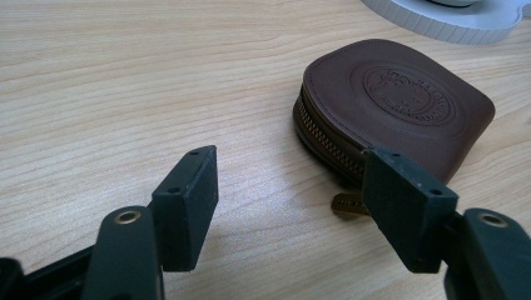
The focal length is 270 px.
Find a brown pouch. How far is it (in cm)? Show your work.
Location: (382, 99)
Opposite edges: (310, 66), (459, 165)
Size in pixels = √((459 − 310)² + (165 − 66)²) = 179 px
Real size ≈ 8.4 cm
Depth = focal length × real size ÷ size in pixels = 270 × 8.4 ÷ 179 = 12.7 cm
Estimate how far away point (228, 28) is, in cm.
20.8
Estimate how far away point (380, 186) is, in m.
0.086
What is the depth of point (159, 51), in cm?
18.1
